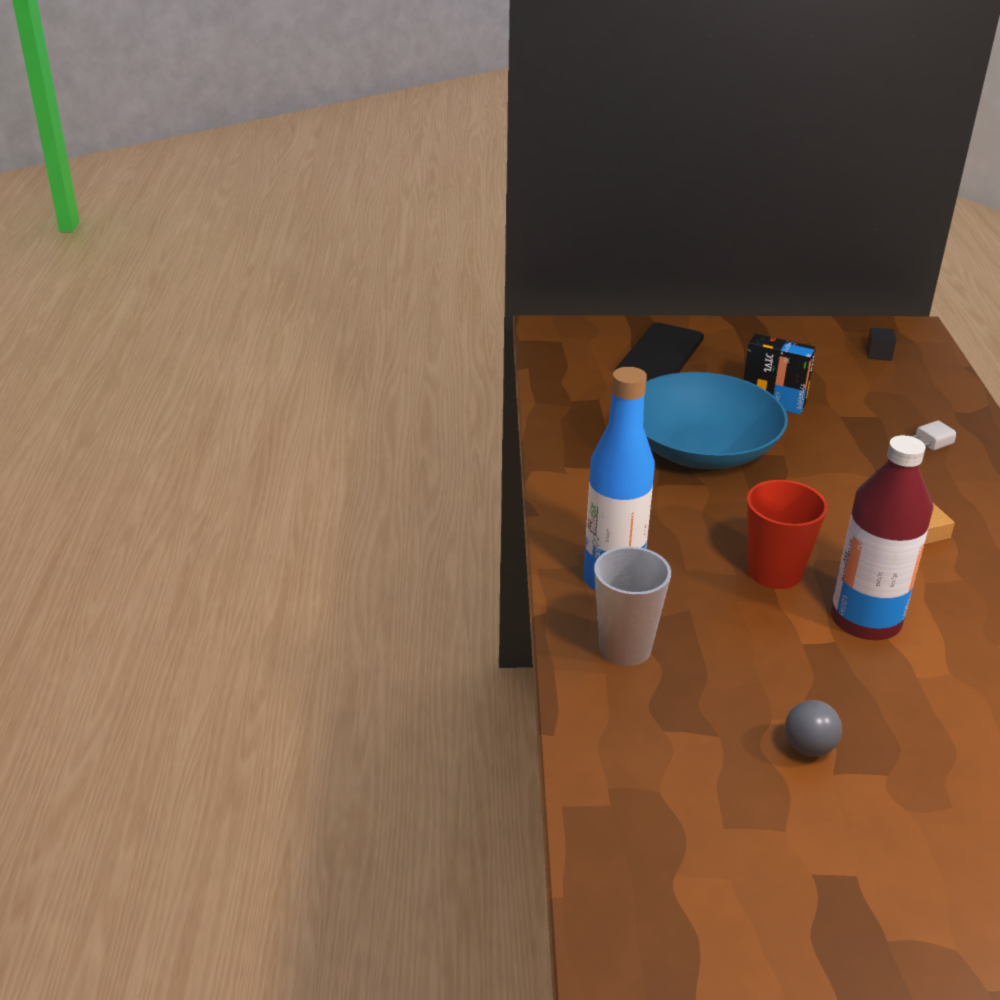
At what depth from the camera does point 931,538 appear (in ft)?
4.257

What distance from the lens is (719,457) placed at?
4.425 ft

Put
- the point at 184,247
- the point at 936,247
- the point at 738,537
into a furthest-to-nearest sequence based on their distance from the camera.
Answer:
the point at 184,247, the point at 936,247, the point at 738,537

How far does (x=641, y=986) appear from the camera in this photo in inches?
34.41

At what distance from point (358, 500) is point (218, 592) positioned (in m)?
0.383

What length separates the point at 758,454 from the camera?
1368 millimetres

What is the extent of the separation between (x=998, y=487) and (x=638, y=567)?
1.641ft

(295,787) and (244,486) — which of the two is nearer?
(295,787)

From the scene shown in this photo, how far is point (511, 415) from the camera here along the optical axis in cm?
187.9

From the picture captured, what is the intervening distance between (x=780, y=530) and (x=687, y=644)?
0.141 m

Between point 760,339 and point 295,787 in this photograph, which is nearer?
point 760,339

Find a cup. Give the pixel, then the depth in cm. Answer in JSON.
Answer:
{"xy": [779, 541], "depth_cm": 119.4}

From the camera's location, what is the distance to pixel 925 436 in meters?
1.450

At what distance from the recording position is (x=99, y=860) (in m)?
1.828

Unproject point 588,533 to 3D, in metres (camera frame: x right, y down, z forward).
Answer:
(0.086, 0.032, 1.207)

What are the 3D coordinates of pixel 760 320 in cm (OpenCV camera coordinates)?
(35.8, -24.7, 171.4)

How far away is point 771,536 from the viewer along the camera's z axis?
1.194m

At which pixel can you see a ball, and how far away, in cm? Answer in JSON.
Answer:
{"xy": [813, 728], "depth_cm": 102.6}

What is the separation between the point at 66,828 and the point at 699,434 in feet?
3.715
